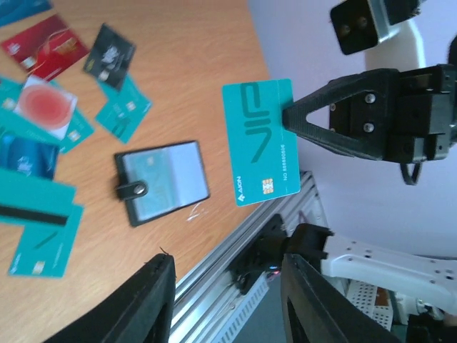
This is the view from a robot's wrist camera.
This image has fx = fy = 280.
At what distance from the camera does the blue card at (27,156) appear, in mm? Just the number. 304
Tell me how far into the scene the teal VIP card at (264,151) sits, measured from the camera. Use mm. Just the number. 203
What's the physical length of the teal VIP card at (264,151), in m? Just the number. 0.086
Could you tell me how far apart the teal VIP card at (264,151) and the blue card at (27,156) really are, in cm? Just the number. 26.6
